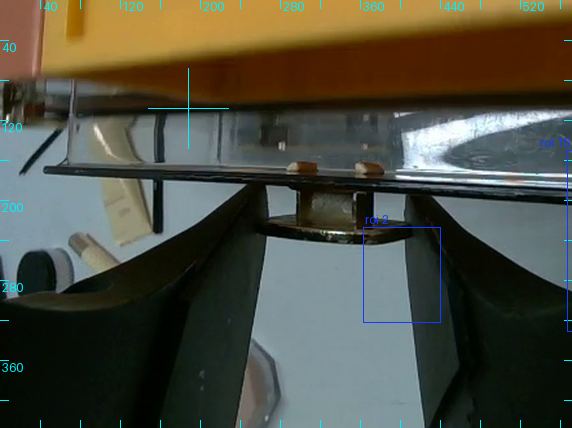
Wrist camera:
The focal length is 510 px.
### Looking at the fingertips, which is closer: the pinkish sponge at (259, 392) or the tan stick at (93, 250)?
the pinkish sponge

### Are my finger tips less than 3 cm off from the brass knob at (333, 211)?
yes

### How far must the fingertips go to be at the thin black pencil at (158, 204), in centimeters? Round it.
37 cm

